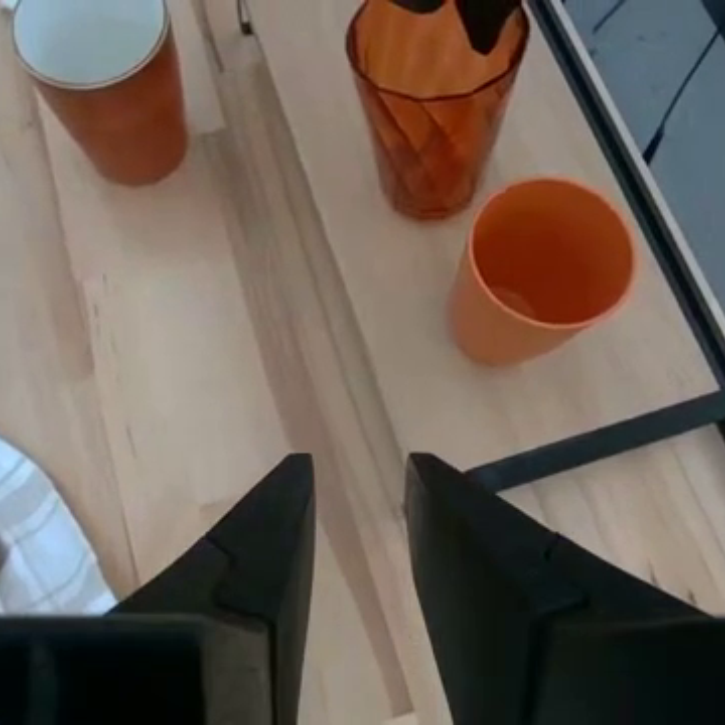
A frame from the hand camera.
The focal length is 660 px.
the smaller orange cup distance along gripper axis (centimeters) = 26.6
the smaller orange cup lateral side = right
